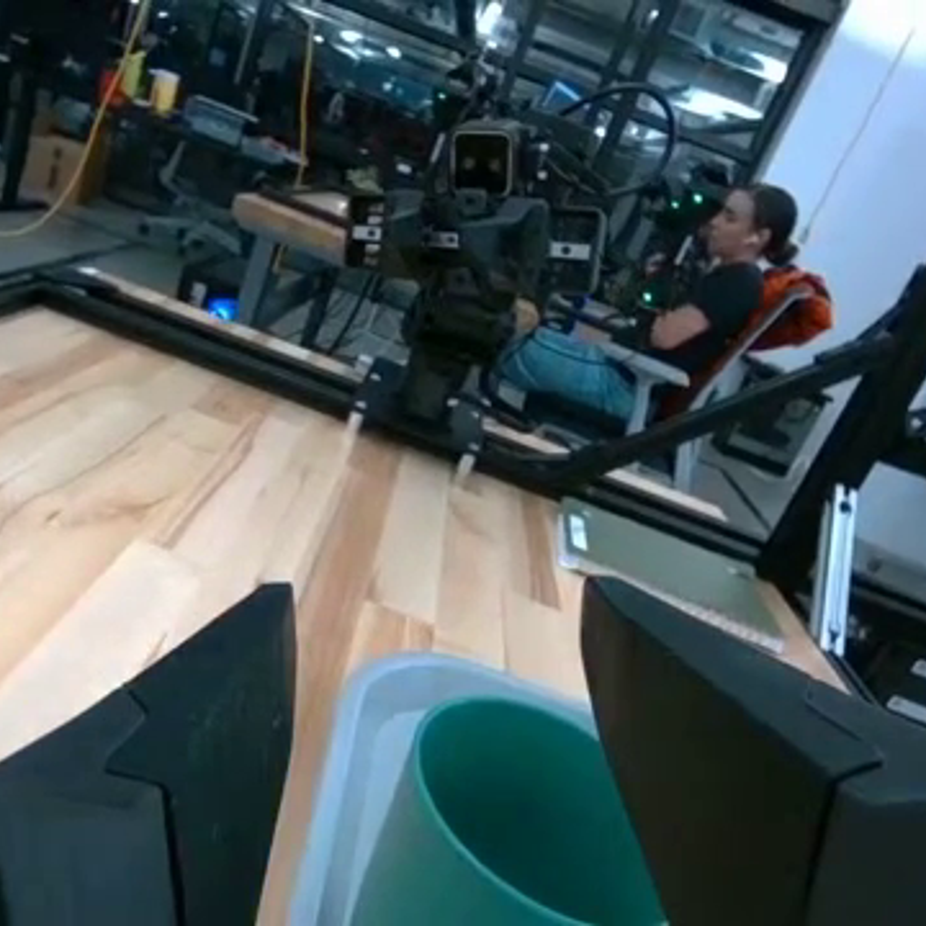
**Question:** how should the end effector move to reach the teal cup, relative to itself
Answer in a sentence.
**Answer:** My fingers reach the teal cup once I move 0.036 meters right, 0.142 meters down and 0.105 meters forward.

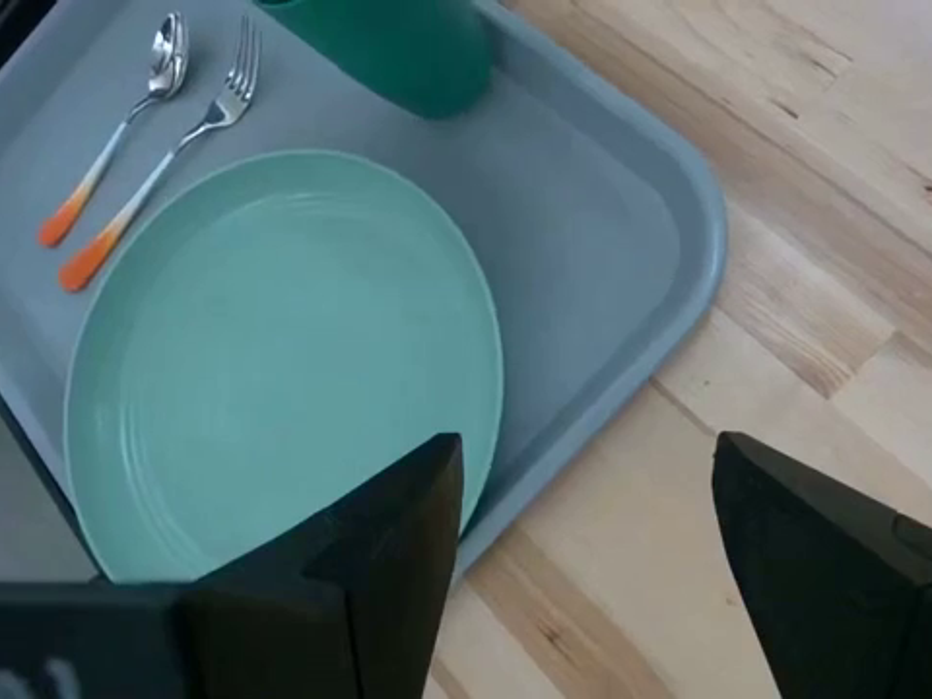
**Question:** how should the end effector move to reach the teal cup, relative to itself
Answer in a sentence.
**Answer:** My fingers reach the teal cup once I move 0.063 meters left, 0.086 meters up and 0.206 meters forward.

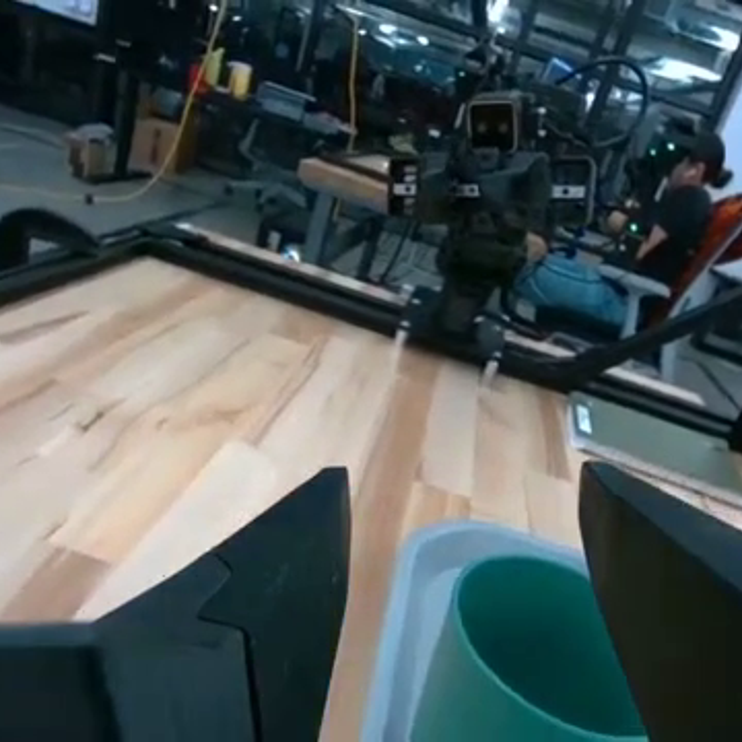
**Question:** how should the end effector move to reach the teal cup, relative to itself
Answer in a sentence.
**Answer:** My fingers reach the teal cup once I move 0.037 meters right, 0.141 meters down and 0.105 meters forward.

